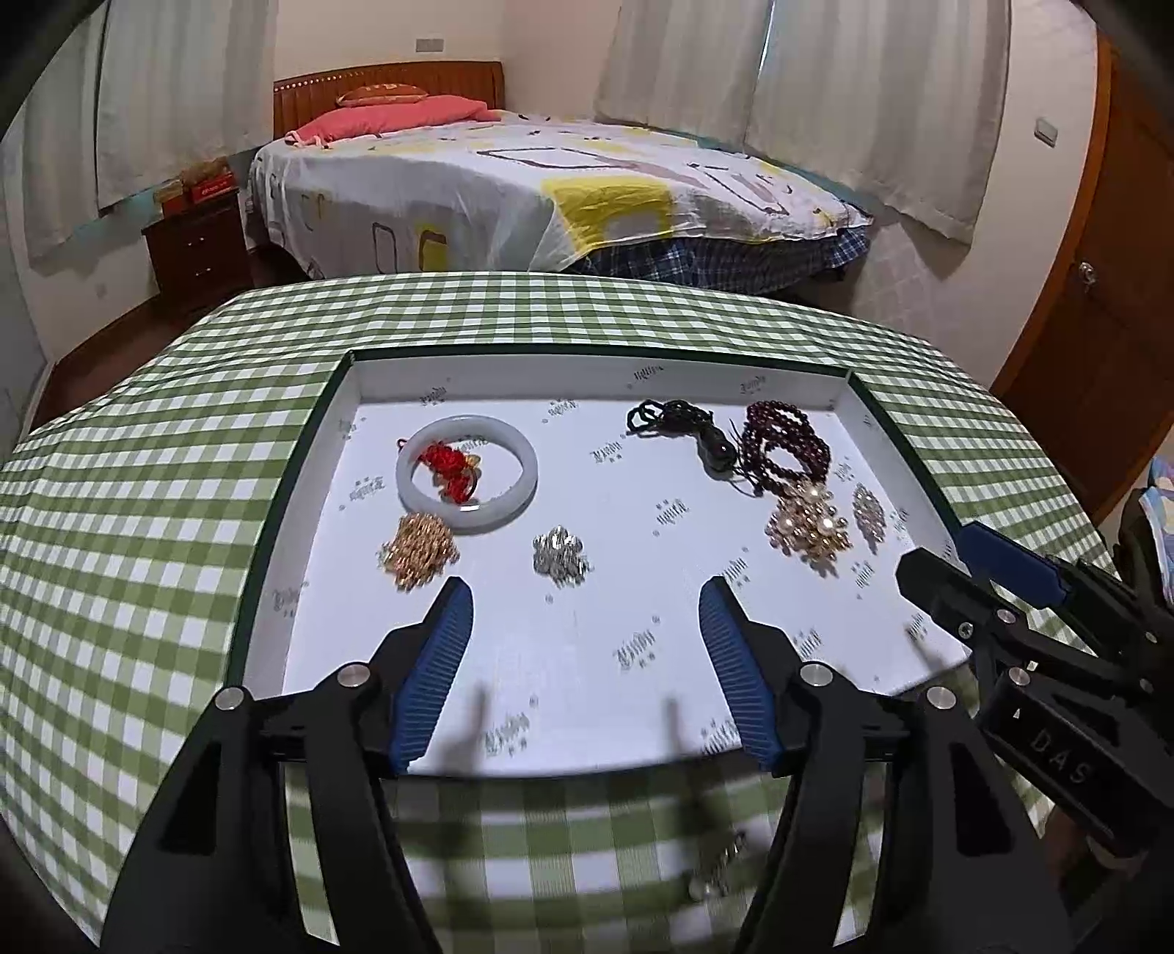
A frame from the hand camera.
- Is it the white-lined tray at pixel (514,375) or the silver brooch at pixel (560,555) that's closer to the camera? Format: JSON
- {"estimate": "silver brooch"}
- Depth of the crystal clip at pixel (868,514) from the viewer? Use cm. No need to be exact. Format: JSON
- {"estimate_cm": 22}
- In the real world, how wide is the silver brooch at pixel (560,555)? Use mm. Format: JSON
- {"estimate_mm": 27}
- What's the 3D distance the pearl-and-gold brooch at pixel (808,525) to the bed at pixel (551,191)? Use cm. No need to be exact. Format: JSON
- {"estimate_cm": 43}
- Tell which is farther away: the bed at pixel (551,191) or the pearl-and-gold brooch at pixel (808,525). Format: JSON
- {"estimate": "bed"}
